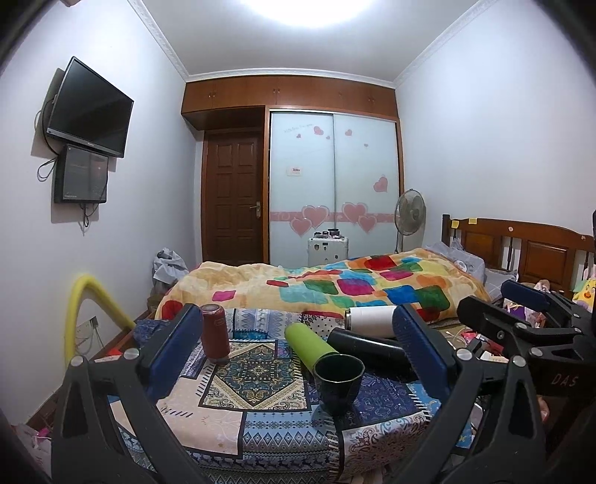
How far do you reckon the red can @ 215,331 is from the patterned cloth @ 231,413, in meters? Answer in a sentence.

They're about 0.171 m apart.

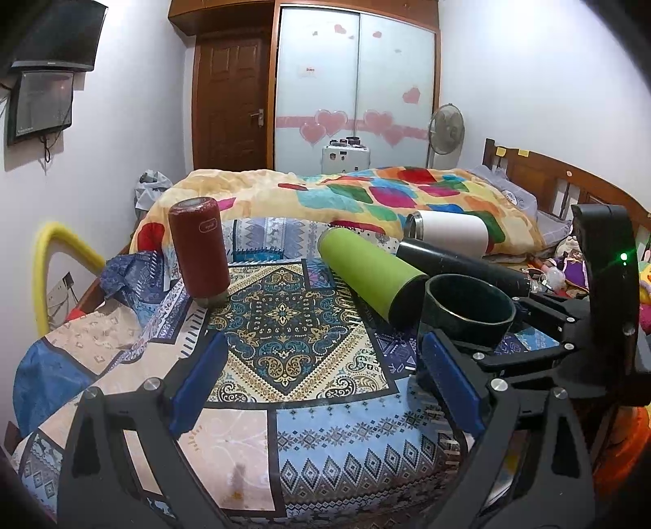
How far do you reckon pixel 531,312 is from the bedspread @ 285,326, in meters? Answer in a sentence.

They're about 0.236 m apart.

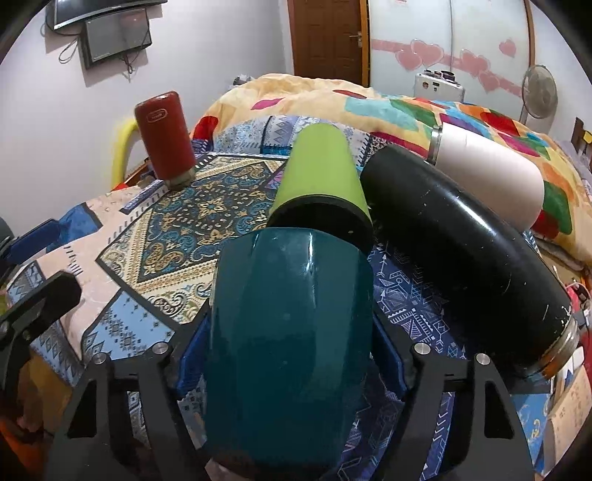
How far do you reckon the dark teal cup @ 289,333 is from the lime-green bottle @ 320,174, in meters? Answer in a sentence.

They're about 0.095 m apart.

